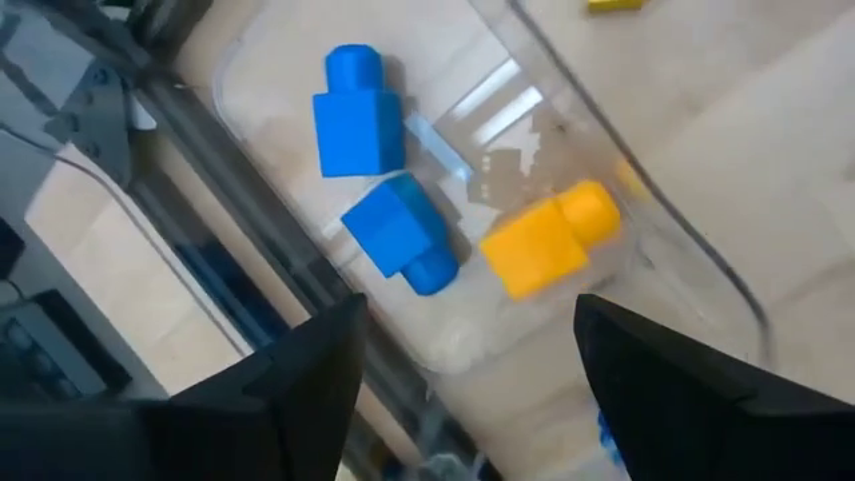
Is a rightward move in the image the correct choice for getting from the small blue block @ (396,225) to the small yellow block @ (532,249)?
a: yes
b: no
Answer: a
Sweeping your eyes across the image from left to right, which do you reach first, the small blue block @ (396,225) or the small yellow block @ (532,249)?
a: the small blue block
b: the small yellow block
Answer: a
